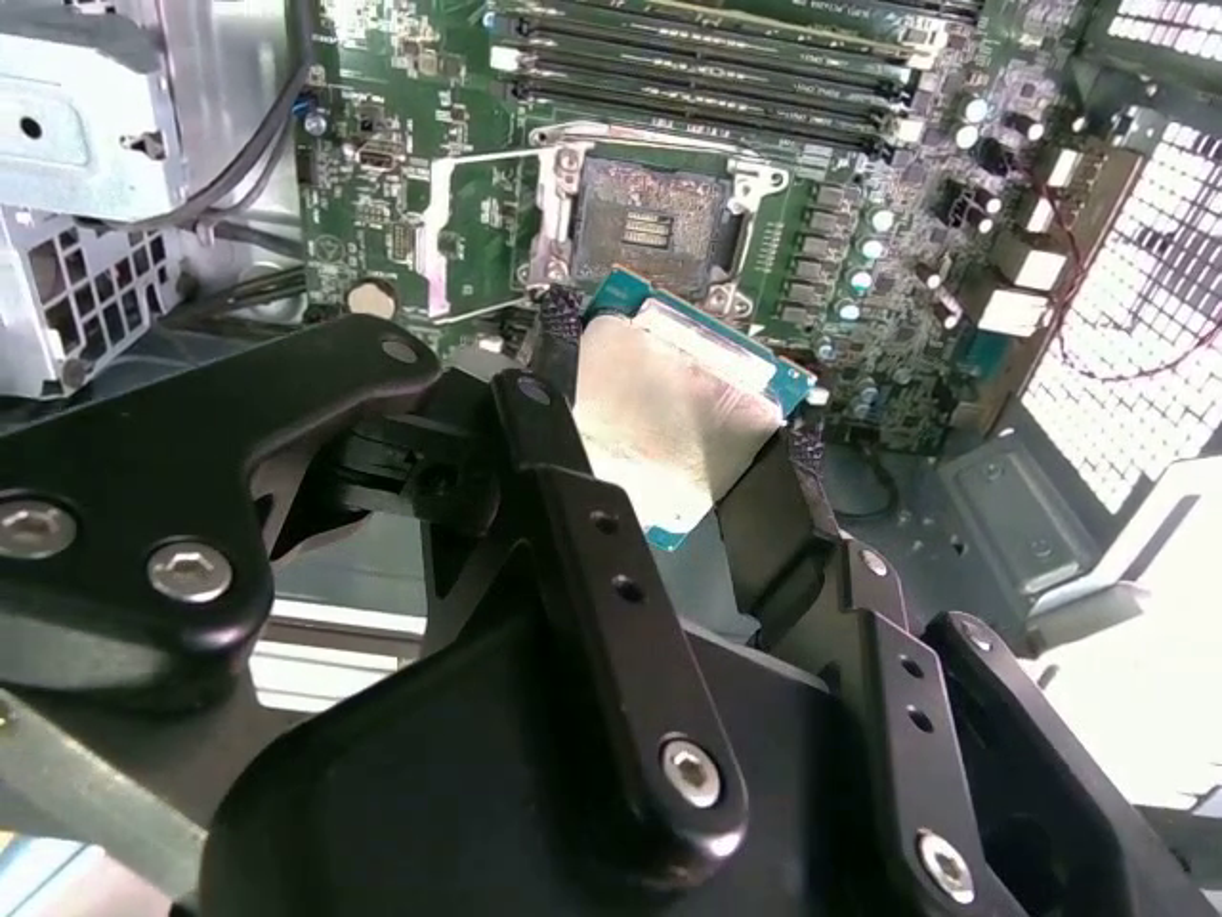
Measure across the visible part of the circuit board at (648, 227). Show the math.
Real size: about 28.8 cm
Opposite edges: (304, 227), (1003, 227)
Size in the image = 1003 - 304 = 699 px
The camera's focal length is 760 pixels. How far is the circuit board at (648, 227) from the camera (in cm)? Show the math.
Depth = focal length * real size / size in the image = 760 * 28.8 / 699 = 31.3 cm
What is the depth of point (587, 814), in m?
0.062
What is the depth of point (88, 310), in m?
0.282
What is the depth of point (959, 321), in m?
0.329
